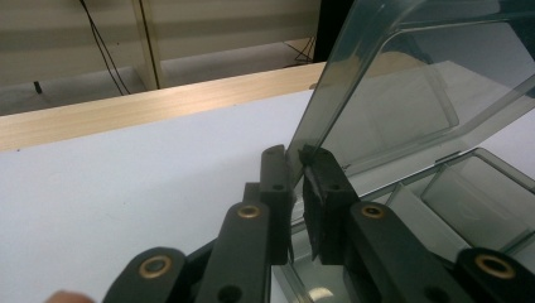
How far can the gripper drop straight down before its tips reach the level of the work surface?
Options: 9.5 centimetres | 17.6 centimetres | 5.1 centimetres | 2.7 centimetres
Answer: 9.5 centimetres
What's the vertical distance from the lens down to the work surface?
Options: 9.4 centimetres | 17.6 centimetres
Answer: 17.6 centimetres
